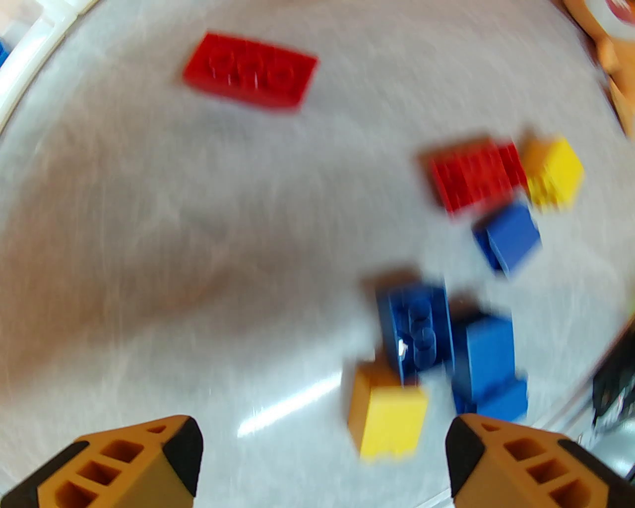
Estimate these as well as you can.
(1) If the robot grabbed at the view's centre and missed the dark blue brick at (415, 327), which way should the next attempt move, right or left?
Solution: right
(2) Taking image rows numbered from the bottom, is the row of the dark blue brick at (415, 327) minus the row of the yellow brick at (390, 411) positive or negative?
Solution: positive
(3) If you push the dark blue brick at (415, 327) toward the centre of the photo, on which side of it are you, left or right?
Solution: right
